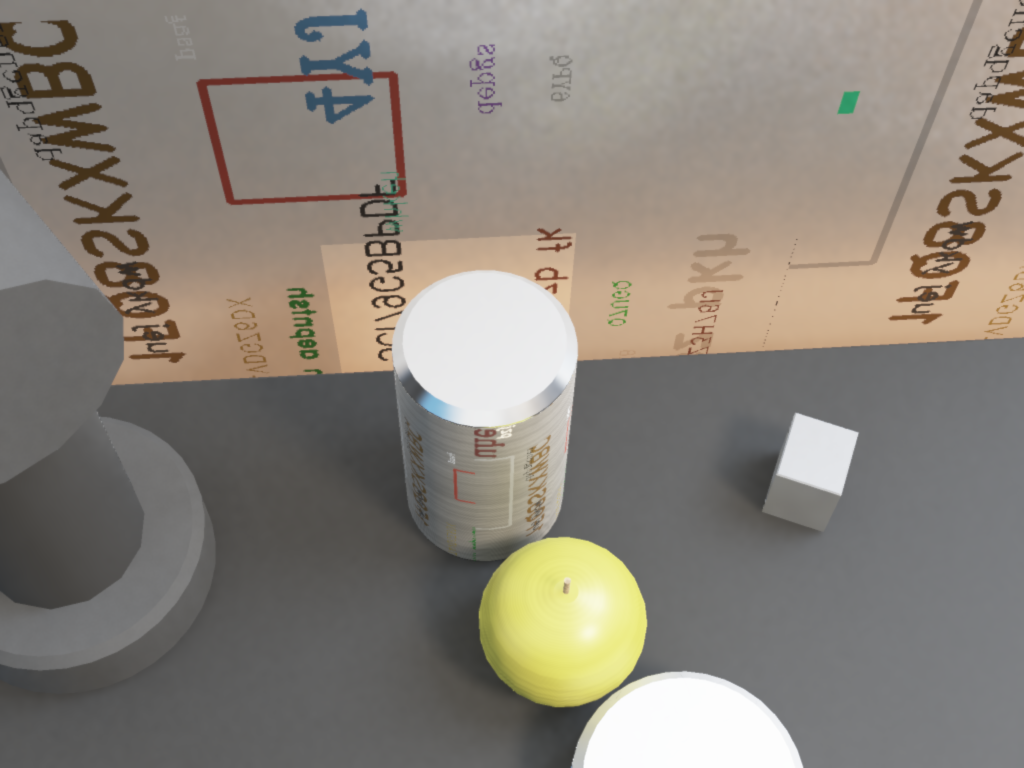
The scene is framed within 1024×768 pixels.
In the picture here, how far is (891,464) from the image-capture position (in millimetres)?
612

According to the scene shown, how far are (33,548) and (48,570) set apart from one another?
0.063 ft

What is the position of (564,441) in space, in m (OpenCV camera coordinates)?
(0.020, 0.022, 0.534)

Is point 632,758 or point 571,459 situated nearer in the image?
point 632,758

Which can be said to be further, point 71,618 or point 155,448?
point 155,448

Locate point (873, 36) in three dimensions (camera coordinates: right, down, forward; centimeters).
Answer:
(13.7, -13.2, 53.4)

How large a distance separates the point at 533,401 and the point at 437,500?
3.13 inches

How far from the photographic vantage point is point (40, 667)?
20.72 inches

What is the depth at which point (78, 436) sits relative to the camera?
1.536 ft

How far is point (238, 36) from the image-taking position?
511 millimetres

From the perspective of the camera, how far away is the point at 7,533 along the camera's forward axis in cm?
47.8

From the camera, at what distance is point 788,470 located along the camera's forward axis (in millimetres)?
570

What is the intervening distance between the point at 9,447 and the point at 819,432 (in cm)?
32.0

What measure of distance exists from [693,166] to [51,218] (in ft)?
0.89

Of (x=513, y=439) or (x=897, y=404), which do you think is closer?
(x=513, y=439)

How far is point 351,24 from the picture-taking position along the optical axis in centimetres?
51.0

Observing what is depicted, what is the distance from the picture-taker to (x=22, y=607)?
1.756 feet
